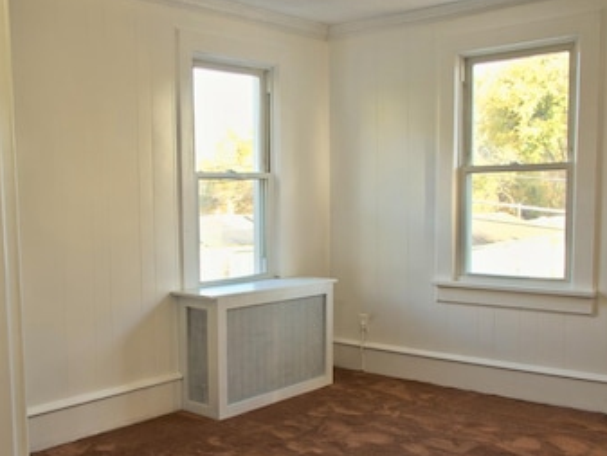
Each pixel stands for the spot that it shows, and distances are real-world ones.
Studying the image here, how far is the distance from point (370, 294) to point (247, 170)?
1267 mm

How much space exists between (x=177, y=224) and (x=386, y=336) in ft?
5.84

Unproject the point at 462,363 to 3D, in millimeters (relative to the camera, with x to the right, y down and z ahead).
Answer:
(1031, 885, 4883)

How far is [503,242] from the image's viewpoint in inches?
188

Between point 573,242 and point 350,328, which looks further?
point 350,328

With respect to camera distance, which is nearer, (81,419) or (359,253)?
(81,419)

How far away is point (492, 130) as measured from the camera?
189 inches

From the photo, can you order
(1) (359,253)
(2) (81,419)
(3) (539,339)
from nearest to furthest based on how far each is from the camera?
(2) (81,419)
(3) (539,339)
(1) (359,253)

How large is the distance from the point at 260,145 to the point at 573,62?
6.52ft

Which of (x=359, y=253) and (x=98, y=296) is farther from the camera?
(x=359, y=253)

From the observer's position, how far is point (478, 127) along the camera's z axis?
16.0 feet

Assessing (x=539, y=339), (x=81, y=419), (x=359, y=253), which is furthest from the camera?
(x=359, y=253)

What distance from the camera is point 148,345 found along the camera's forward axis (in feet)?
14.0

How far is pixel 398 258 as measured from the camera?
17.0 feet

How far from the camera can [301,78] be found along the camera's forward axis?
17.3 ft

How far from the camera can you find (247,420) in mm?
4201

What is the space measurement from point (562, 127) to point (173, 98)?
229 centimetres

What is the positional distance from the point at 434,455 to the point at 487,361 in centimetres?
126

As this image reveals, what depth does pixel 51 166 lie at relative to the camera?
377 cm

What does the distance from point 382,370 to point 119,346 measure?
6.57 ft

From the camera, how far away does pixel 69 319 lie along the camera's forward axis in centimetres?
385

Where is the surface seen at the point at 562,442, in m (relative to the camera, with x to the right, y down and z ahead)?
(1.32, 1.10, 3.84)

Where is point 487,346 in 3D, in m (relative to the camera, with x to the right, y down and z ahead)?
(1.17, 0.76, 4.79)
